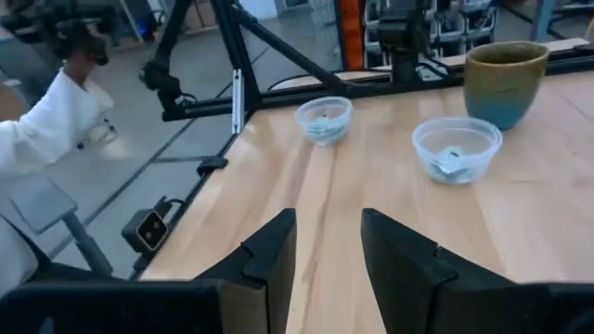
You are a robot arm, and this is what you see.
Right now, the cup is 43.5 cm from the gripper tips.
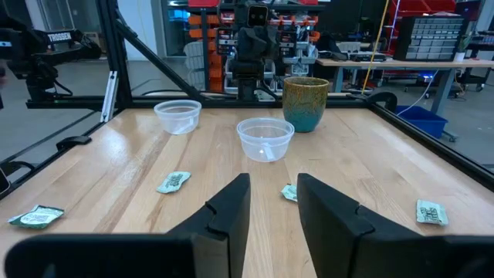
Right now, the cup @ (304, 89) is 43.2 cm from the gripper tips.
